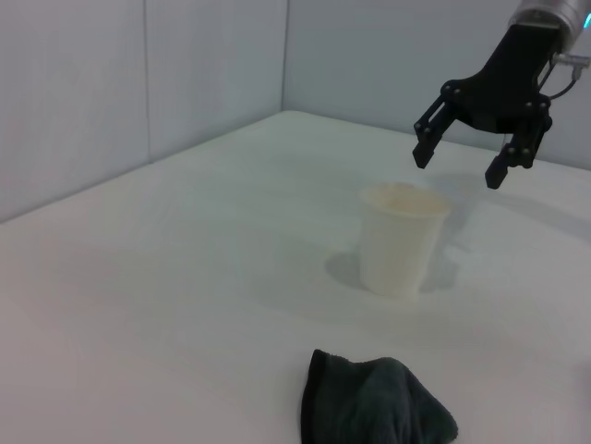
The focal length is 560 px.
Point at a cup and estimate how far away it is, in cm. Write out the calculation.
Position in the image: (399, 240)
Edges: (382, 295), (409, 184)
Size in the image = sqrt((409 - 382)^2 + (295 - 184)^2) = 114 px
Real size ≈ 9.9 cm
Distance = focal length * real size / size in the image = 560 * 9.9 / 114 = 48.6 cm
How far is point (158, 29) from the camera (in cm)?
66.7
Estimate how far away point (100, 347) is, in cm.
38.1
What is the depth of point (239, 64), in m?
0.855
